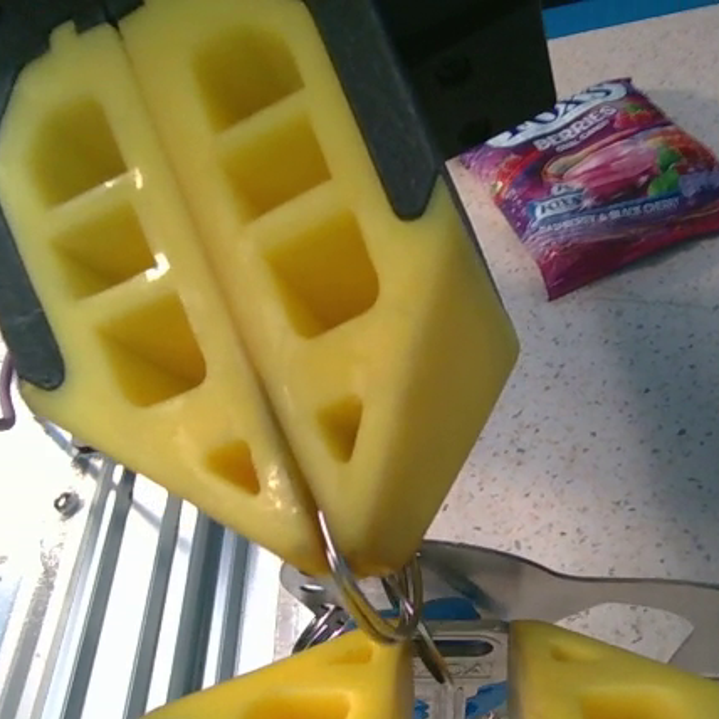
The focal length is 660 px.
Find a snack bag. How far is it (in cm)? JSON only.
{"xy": [600, 180], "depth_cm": 36.7}
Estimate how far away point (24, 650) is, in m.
0.30
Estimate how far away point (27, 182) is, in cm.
7.1
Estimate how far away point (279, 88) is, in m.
0.07
